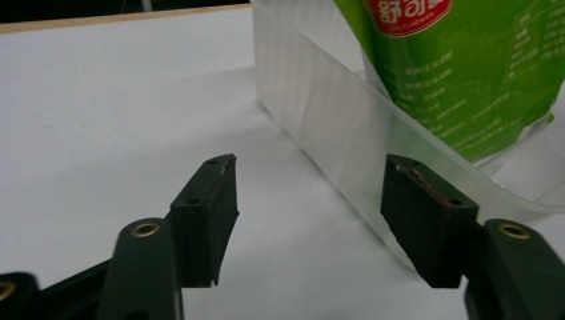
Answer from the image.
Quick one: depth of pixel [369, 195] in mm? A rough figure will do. Roughly 181 mm.
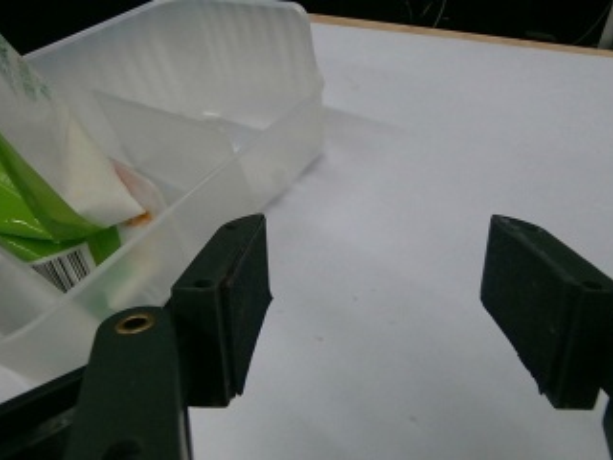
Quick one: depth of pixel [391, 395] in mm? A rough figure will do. Roughly 170 mm.
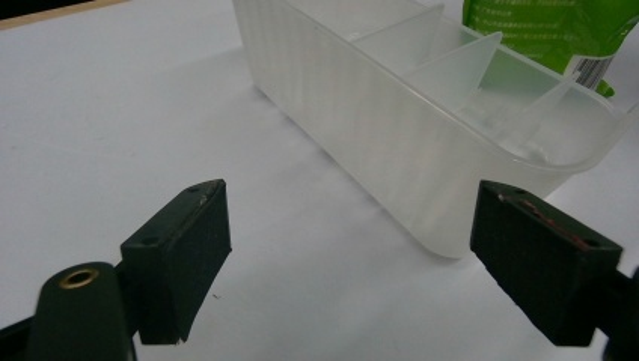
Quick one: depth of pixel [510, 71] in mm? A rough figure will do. Roughly 227 mm.
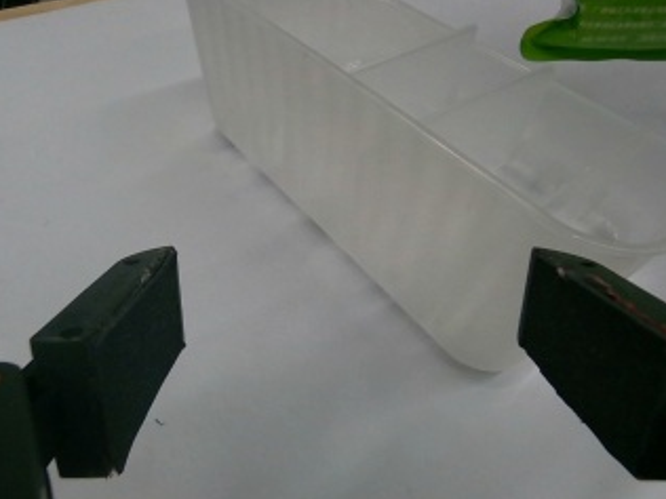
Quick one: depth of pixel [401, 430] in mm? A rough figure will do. Roughly 171 mm.
